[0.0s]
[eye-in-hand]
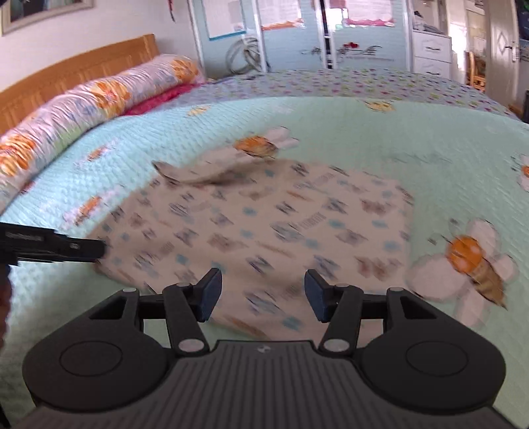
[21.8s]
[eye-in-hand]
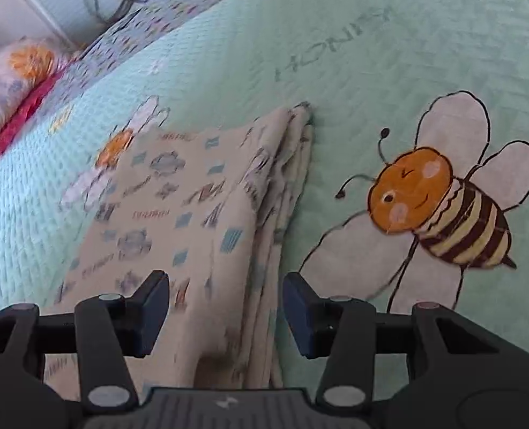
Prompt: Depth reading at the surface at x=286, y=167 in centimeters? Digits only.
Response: 24.4

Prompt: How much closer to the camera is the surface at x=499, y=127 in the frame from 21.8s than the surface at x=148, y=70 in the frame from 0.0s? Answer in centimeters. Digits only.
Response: 89.0

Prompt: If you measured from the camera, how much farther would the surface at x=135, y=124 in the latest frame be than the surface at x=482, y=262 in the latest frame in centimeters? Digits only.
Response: 34.2

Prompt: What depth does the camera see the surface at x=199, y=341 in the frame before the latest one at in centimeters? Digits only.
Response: 5.8

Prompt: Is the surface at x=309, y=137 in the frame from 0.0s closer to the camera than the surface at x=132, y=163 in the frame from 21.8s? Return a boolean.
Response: False

